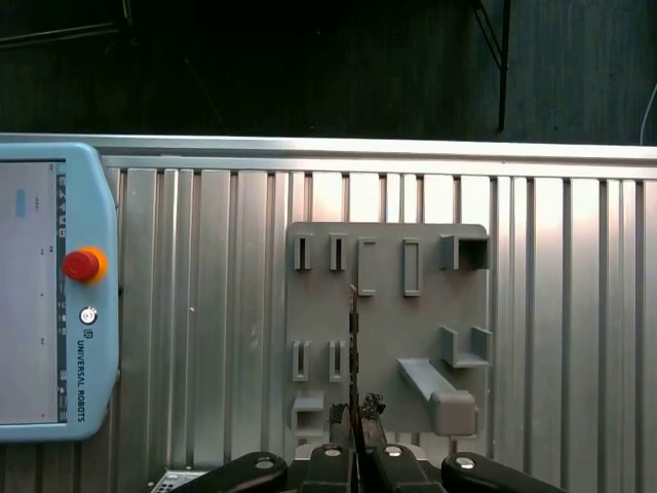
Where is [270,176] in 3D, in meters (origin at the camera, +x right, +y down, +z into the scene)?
(-0.061, -0.081, 0.437)

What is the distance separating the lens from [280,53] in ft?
4.030

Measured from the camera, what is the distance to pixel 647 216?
0.434 m

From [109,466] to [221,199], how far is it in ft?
0.996

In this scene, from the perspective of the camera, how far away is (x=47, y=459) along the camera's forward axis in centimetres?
42.2

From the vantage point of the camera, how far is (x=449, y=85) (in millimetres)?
1225

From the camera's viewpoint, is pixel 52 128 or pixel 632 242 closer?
pixel 632 242

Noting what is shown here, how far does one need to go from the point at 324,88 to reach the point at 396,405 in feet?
3.397

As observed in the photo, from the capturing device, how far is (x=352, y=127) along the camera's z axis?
47.84 inches

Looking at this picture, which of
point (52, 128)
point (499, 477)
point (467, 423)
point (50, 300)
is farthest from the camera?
point (52, 128)

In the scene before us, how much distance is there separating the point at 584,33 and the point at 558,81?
0.177 meters

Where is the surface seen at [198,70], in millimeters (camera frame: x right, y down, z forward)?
(-388, -549, 1223)

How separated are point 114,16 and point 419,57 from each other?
86.6 cm

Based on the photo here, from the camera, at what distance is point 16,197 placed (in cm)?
39.7

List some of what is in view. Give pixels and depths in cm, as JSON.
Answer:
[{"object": "grey rack", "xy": [385, 319], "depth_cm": 42.0}]

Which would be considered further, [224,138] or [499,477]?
[224,138]

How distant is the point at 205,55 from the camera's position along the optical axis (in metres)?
1.225

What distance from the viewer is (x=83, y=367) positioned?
0.391 metres
